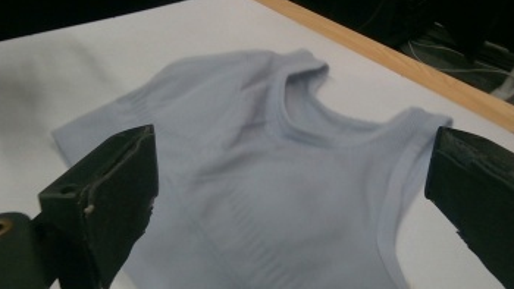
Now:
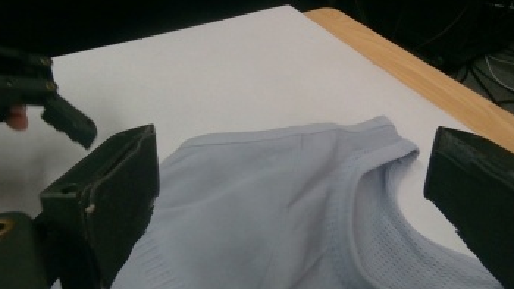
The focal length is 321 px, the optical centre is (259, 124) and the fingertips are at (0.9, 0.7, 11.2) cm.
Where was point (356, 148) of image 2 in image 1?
[283, 63]
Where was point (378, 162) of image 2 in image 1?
[297, 69]
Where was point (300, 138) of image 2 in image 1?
[245, 55]
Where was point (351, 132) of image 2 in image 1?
[281, 56]
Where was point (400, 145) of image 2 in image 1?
[315, 63]
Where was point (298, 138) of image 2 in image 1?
[244, 55]
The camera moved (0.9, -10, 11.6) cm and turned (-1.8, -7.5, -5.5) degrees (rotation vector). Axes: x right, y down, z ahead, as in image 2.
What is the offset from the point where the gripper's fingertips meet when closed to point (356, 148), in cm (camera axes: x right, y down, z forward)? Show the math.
Match in image 1: (283, 63)
Lens distortion: small
Without the rotation = (283, 63) rotated by (1.8, 7.5, 5.5) degrees = (333, 56)
Shift in y = 56 − 148 = -92 px
Pixels from centre = 56 − 124 = -68 px
Depth = (focal length × move down − pixels from centre × move ahead) / shift = (321 × (-10) − (-68) × 11.6) / (-92) = (-3210 − (-788.8)) / (-92) = -2421.2 / (-92) = 26.3 cm
Right of the camera = (x − centre x) × depth / focal length = (356 − 259) × 26.3 / 321 = 7.9 cm
Down from the camera = (y − centre y) × depth / focal length = (148 − 124) × 26.3 / 321 = 2.0 cm
From the fingertips = (right, down, depth) − fingertips = (7.9, 2.0, 26.3) − (0.9, 0.7, 11.2) = (7.0, 1.3, 15.1) cm
Would closing now pinch that exact spot? no
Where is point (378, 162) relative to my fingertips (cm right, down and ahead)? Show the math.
Match in image 1: (297, 69)
Lens distortion: small
Without the rotation = (297, 69) rotated by (1.8, 7.5, 5.5) degrees = (347, 63)
Shift in y = 63 − 162 = -99 px
Pixels from centre = 63 − 124 = -61 px
Depth = (focal length × move down − pixels from centre × move ahead) / shift = (321 × (-10) − (-61) × 11.6) / (-99) = (-3210 − (-707.6)) / (-99) = -2502.4 / (-99) = 25.3 cm
Right of the camera = (x − centre x) × depth / focal length = (378 − 259) × 25.3 / 321 = 9.4 cm
Down from the camera = (y − centre y) × depth / focal length = (162 − 124) × 25.3 / 321 = 3.0 cm
From the fingertips = (right, down, depth) − fingertips = (9.4, 3.0, 25.3) − (0.9, 0.7, 11.2) = (8.5, 2.3, 14.1) cm
Would closing now pinch that exact spot? no
